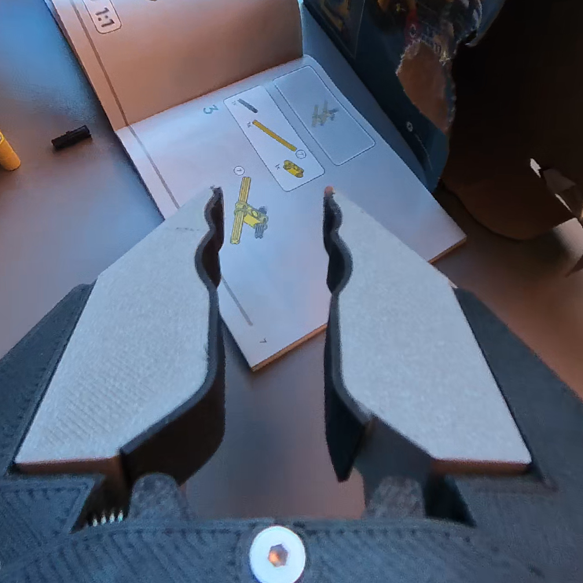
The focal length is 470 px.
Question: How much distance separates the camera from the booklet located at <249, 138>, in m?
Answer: 0.199 metres

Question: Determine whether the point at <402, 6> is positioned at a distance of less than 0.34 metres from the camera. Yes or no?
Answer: yes

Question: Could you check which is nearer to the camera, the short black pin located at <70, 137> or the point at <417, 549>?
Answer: the point at <417, 549>

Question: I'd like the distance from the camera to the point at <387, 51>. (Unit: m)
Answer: 0.189 metres

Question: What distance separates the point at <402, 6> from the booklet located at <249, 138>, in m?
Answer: 0.080 metres

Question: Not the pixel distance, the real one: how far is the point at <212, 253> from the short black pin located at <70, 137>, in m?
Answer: 0.125 metres

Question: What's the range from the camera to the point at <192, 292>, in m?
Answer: 0.092 metres

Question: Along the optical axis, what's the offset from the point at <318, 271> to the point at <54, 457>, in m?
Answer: -0.116 metres

